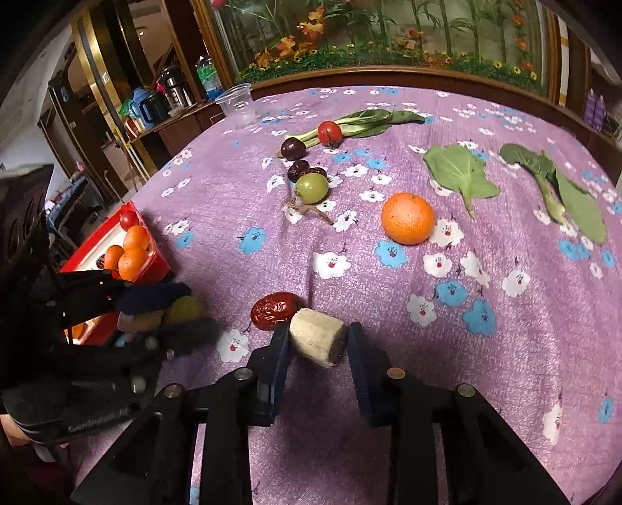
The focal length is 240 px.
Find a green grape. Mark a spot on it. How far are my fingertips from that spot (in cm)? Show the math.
Where the fingertips would meet: pixel (319, 333), depth ~ 12.9 cm
Green grape: pixel (311, 186), depth ~ 18.8 cm
Forward = object depth - fingertip depth = 18.8 - 12.9 = 5.9 cm
Right of the fingertips ~ -0.6 cm
Down from the fingertips ~ -10.3 cm
Distance = sqrt(forward**2 + right**2 + down**2) = sqrt(5.9**2 + (-0.6)**2 + (-10.3)**2) = 11.9 cm
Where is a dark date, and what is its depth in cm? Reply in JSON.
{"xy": [277, 307], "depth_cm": 12.8}
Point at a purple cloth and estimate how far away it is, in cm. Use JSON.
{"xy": [491, 321], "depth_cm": 11.0}
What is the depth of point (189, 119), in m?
1.081
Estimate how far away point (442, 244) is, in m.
0.146
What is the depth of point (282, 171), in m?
0.232
